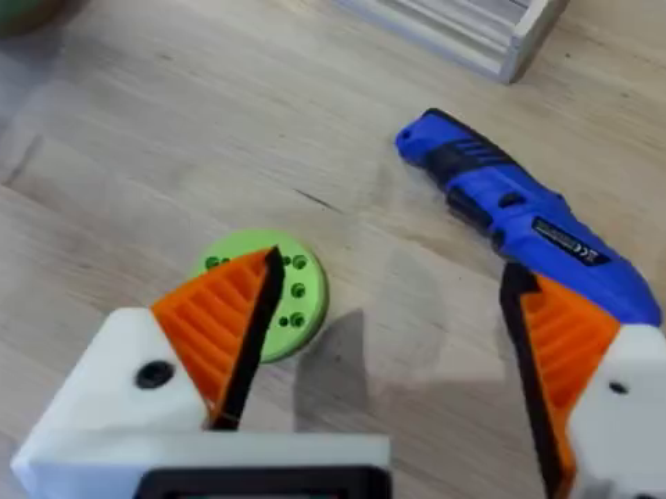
what depth is the screwdriver at pixel <529, 226> at
Report lengths in inches. Digits only.
11.9
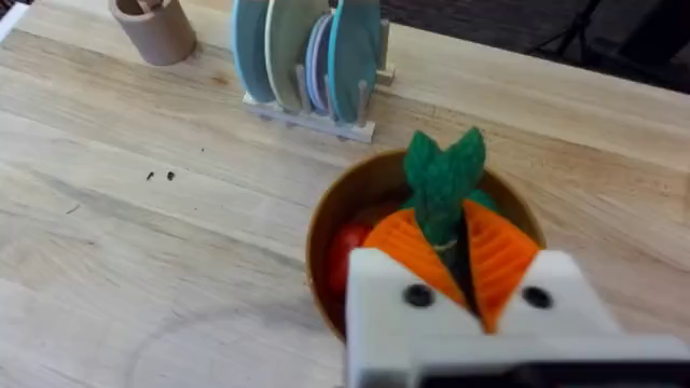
what depth is pixel <491, 38> at
Report lengths in inches. Digits only.
59.8
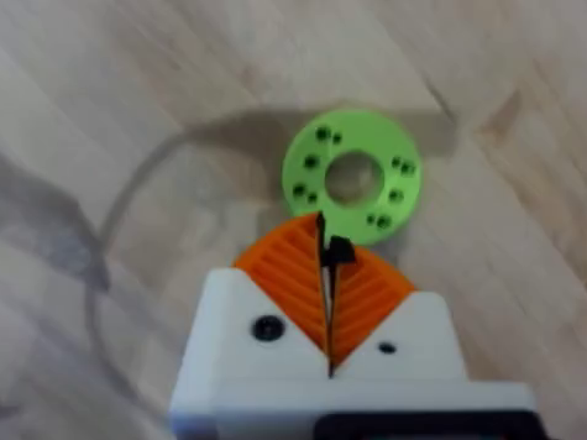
what depth is the small dark screw at pixel <339, 251> at
Report lengths in inches. Digits only.
7.0
